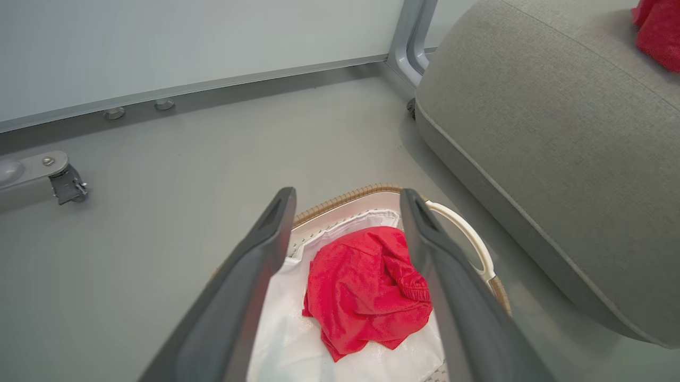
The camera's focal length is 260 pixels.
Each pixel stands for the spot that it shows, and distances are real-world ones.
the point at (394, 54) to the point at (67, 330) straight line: 815 millimeters
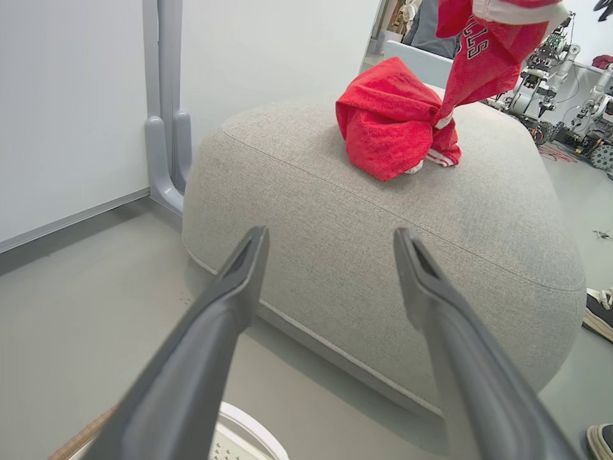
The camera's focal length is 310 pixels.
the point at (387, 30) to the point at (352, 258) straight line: 5310 millimeters
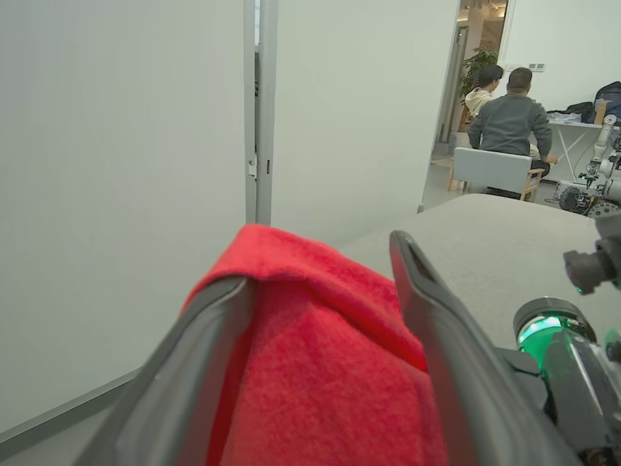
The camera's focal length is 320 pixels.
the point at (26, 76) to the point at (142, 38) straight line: 177 millimeters
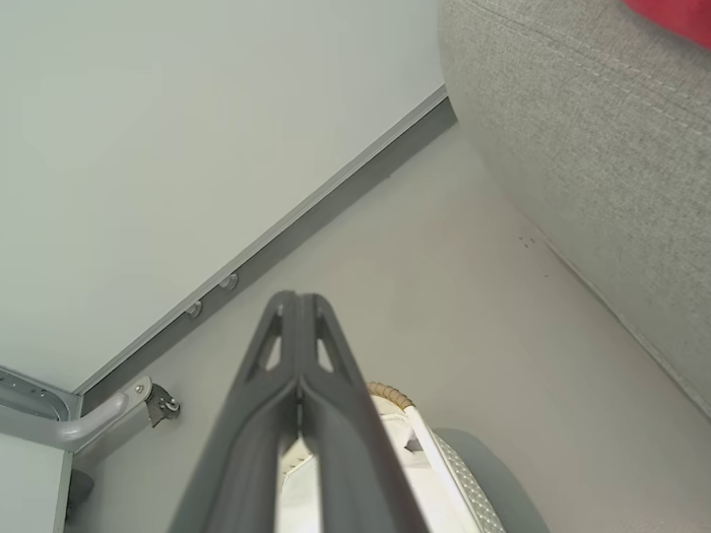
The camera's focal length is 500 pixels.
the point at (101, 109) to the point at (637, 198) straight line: 587 millimeters
